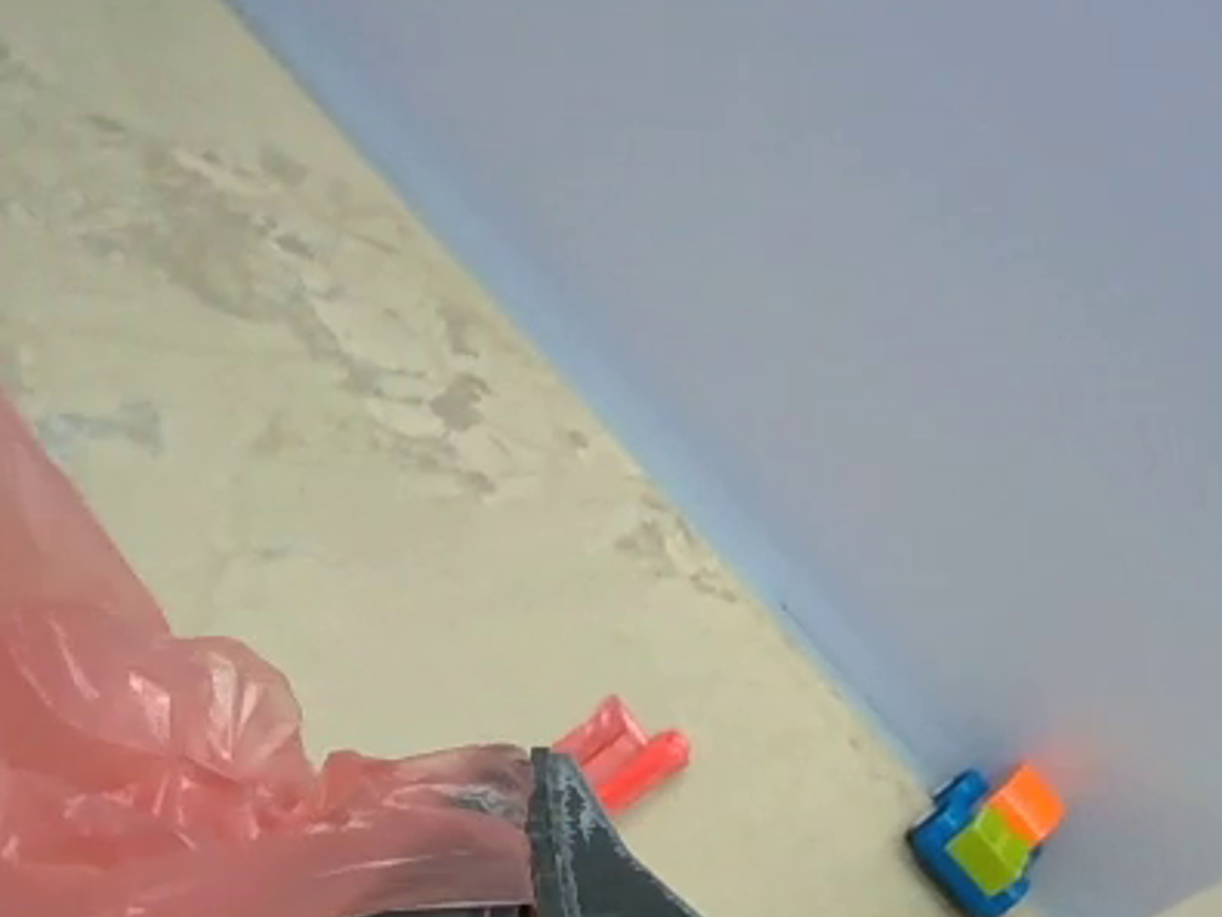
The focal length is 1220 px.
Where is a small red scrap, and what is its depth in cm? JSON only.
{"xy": [621, 757], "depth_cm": 55.9}
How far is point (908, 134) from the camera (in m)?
0.566
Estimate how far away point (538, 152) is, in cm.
69.5
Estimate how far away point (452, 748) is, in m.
0.486
